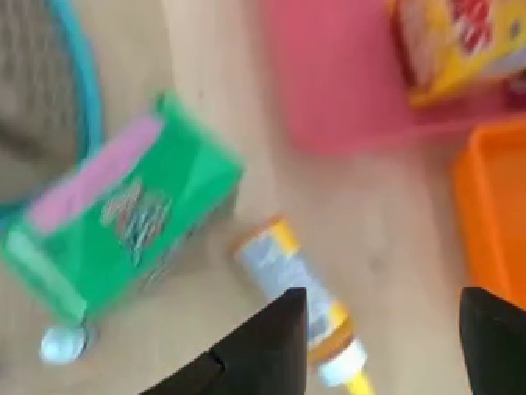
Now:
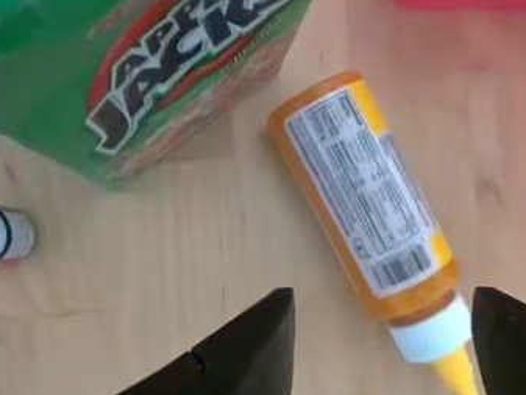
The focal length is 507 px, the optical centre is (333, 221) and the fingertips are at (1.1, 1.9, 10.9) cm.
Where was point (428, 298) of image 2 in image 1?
[333, 346]
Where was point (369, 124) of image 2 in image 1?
[284, 249]
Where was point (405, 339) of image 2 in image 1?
[323, 371]
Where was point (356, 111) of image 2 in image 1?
[276, 244]
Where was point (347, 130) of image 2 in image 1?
[271, 256]
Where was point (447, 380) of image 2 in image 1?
[354, 394]
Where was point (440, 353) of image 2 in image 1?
[347, 379]
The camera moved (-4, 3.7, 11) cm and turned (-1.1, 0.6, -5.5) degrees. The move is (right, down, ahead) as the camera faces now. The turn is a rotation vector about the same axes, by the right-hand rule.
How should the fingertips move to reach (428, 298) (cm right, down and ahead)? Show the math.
In image 1: (333, 346)
Lens distortion: small
With the camera's turn undone = (333, 346) rotated by (1.1, -0.6, 5.5) degrees = (316, 335)
Shift in x = 316 − 428 = -112 px
Pixels from centre = 316 − 333 = -17 px
Depth = (focal length × move right − pixels from centre × move ahead) / shift = (507 × (-4) − (-17) × 11) / (-112) = (-2028 − (-187)) / (-112) = -1841 / (-112) = 16.4 cm
Right of the camera = (x − centre x) × depth / focal length = (428 − 333) × 16.4 / 507 = 3.1 cm
Down from the camera = (y − centre y) × depth / focal length = (298 − 221) × 16.4 / 507 = 2.5 cm
Offset = (right, down, depth) − fingertips = (3.1, 2.5, 16.4) − (1.1, 1.9, 10.9) = (2.0, 0.6, 5.5) cm
Between the fingers? no
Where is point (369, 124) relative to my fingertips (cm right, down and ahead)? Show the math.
In image 1: (284, 249)
Lens distortion: small
With the camera's turn undone = (284, 249) rotated by (1.1, -0.6, 5.5) degrees = (277, 234)
Shift in y = 234 − 124 = 110 px
Pixels from centre = 234 − 221 = 13 px
Depth = (focal length × move down − pixels from centre × move ahead) / shift = (507 × 3.7 − 13 × 11) / 110 = (1875.9 − 143) / 110 = 1732.9 / 110 = 15.8 cm
Right of the camera = (x − centre x) × depth / focal length = (369 − 333) × 15.8 / 507 = 1.1 cm
Down from the camera = (y − centre y) × depth / focal length = (124 − 221) × 15.8 / 507 = -3.0 cm
Offset = (right, down, depth) − fingertips = (1.1, -3.0, 15.8) − (1.1, 1.9, 10.9) = (0.0, -4.9, 4.9) cm
Between the fingers? no
